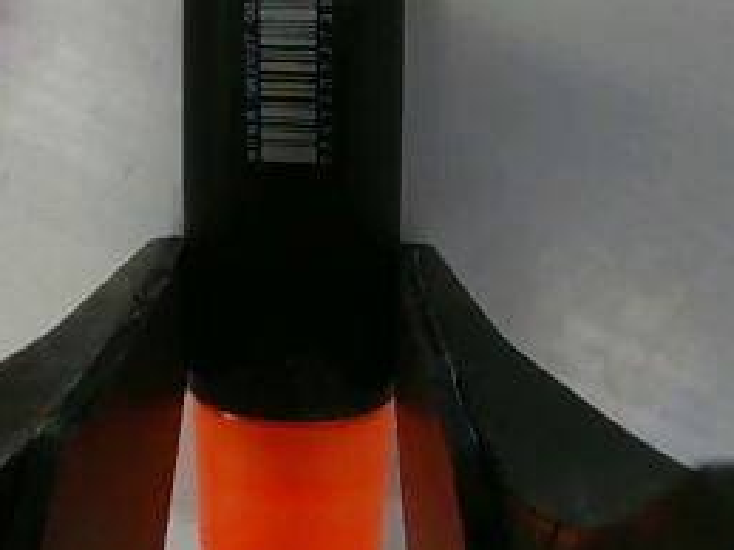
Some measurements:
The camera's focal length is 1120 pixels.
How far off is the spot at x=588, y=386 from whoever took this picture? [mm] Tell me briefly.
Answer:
The estimated depth of the spot at x=588, y=386 from the camera is 162 mm.
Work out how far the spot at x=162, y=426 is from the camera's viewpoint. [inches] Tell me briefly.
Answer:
In camera coordinates, the spot at x=162, y=426 has a depth of 4.4 in.
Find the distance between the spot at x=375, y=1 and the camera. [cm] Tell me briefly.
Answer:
From the viewpoint of this photo, the spot at x=375, y=1 is 11.9 cm away.
